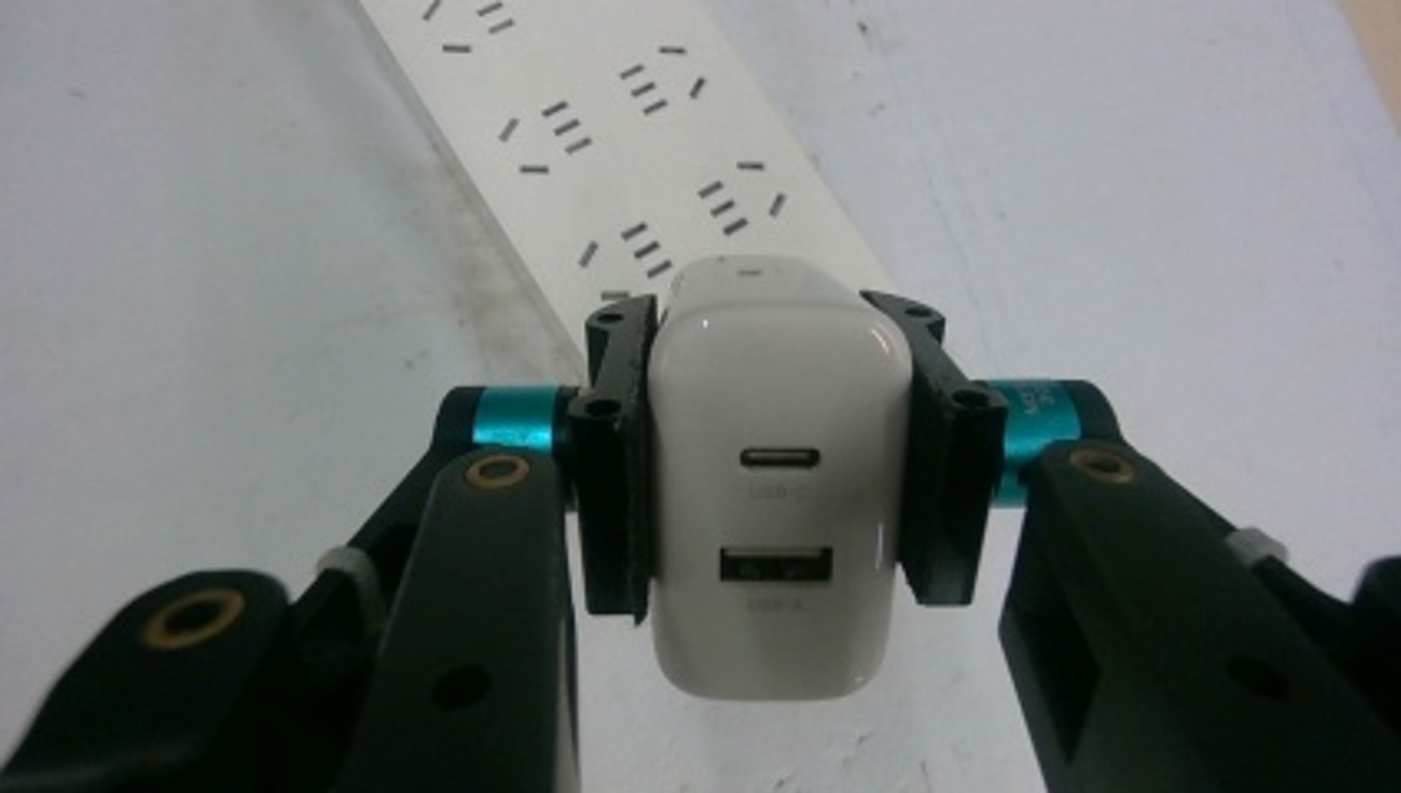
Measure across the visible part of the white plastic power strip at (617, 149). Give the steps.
Real span ≈ 8.6 cm
Endpoints: (500, 224), (746, 68)
Span in the image = √((746 − 500)² + (224 − 68)²) = 291 px
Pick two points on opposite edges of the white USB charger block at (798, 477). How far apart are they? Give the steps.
Real span ≈ 3.1 cm
Endpoints: (660, 476), (901, 479)
Span in the image = √((901 − 660)² + (479 − 476)²) = 241 px
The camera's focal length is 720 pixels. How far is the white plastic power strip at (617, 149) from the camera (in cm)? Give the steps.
Depth = focal length × real span ÷ span in the image = 720 × 8.6 ÷ 291 = 21.3 cm
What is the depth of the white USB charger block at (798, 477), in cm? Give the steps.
Depth = focal length × real span ÷ span in the image = 720 × 3.1 ÷ 241 = 9.3 cm
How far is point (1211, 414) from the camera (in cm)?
24.6
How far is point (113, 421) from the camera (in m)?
0.196
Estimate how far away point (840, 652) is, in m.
0.098
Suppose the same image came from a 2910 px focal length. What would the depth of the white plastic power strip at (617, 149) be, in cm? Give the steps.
Depth = focal length × real span ÷ span in the image = 2910 × 8.6 ÷ 291 = 86.0 cm
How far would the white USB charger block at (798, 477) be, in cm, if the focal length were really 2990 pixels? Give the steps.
Depth = focal length × real span ÷ span in the image = 2990 × 3.1 ÷ 241 = 38.5 cm
